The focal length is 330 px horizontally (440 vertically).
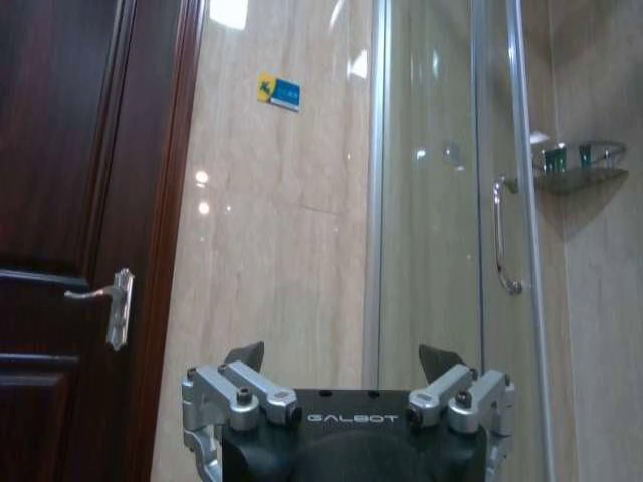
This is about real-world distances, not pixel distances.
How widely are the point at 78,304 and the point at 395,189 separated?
84.8cm

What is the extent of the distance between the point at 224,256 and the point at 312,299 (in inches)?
9.46

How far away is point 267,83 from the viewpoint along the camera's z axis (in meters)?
0.909

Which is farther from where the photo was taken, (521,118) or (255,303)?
(255,303)

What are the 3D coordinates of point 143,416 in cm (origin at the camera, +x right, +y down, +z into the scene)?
(-39.0, 27.9, 68.5)

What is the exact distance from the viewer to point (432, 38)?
0.906 meters

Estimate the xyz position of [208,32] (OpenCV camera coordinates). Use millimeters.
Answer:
(-317, -416, 870)

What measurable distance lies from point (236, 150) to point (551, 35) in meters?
1.414

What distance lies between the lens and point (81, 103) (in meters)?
0.826

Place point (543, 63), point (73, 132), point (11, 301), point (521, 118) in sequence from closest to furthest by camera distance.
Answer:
1. point (521, 118)
2. point (11, 301)
3. point (73, 132)
4. point (543, 63)

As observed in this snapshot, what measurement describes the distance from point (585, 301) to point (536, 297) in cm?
86.9

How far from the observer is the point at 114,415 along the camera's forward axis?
75.6cm

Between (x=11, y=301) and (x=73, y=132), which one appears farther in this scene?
(x=73, y=132)

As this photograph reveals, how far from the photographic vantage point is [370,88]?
3.371 feet

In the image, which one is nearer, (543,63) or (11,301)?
(11,301)

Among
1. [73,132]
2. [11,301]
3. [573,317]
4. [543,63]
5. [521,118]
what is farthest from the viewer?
[543,63]

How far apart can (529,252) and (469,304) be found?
123mm

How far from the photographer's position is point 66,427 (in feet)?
2.379

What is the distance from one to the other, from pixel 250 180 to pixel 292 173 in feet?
0.381

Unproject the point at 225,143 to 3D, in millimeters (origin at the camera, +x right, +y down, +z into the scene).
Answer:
(-263, -189, 844)

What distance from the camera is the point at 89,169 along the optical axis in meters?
0.811

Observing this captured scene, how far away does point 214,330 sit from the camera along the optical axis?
2.526ft

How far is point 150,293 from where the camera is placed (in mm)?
721
